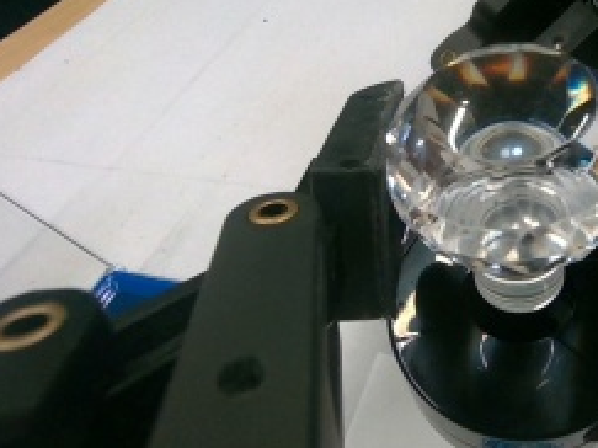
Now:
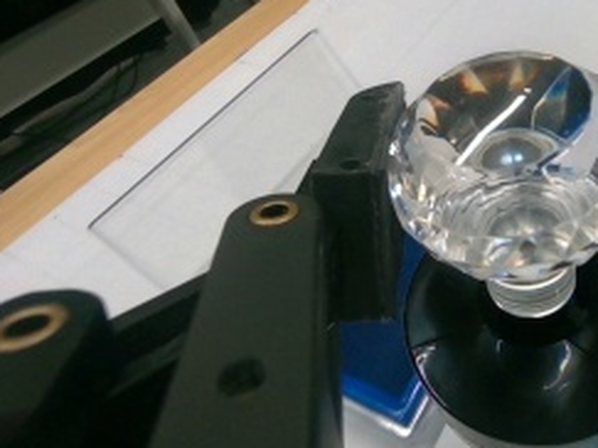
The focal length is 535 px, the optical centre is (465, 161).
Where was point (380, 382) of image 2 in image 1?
out of view
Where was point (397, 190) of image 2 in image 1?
moved
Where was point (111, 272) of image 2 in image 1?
out of view
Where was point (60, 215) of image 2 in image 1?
out of view
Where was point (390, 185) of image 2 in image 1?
moved
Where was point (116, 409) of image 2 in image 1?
on the gripper
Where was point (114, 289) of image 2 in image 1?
out of view
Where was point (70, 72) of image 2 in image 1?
out of view
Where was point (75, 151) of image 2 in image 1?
out of view
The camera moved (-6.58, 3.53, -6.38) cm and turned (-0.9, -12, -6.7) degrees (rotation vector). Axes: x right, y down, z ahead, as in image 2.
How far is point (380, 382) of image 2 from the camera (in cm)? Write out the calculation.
Same point in image 1: out of view, so can't triangulate
Depth ≈ 21.4 cm
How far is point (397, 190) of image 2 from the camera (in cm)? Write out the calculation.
Same point in image 1: it moved, so can't triangulate
Depth ≈ 8.8 cm
